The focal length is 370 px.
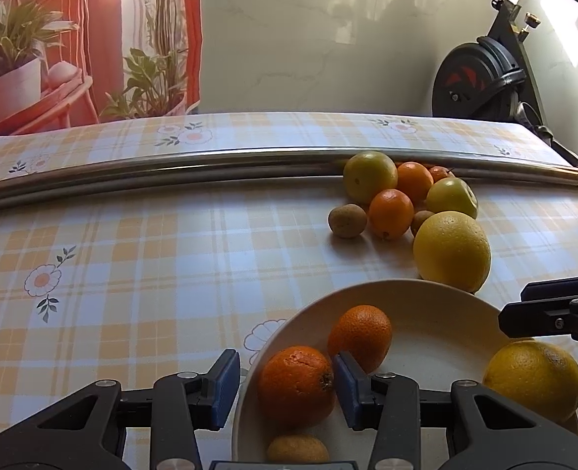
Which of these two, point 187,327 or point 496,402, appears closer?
point 496,402

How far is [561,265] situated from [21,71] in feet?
2.755

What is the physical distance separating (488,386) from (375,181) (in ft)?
0.615

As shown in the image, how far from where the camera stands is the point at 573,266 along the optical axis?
0.295 metres

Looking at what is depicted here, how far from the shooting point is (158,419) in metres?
0.073

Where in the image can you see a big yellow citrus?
[535, 382]

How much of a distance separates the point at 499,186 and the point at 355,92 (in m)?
1.231

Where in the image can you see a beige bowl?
(431,286)

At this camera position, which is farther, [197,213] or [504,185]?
[504,185]

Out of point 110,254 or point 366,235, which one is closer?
point 110,254

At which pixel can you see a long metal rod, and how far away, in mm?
(143, 174), 303 mm

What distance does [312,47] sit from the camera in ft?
4.313

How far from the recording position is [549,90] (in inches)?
42.04

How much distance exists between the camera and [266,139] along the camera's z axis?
1.328ft

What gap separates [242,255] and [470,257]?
158 millimetres

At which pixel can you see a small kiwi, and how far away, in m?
(297,449), 0.139 m

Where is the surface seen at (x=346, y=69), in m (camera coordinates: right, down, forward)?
(0.232, -0.681, 1.403)

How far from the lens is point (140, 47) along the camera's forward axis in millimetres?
817

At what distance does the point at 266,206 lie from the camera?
0.310 m

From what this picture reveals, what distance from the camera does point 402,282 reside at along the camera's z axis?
0.721 feet

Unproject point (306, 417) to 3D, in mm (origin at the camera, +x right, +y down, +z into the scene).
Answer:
(8, 81, 152)

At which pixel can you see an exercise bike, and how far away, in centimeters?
(490, 80), 106.8 centimeters
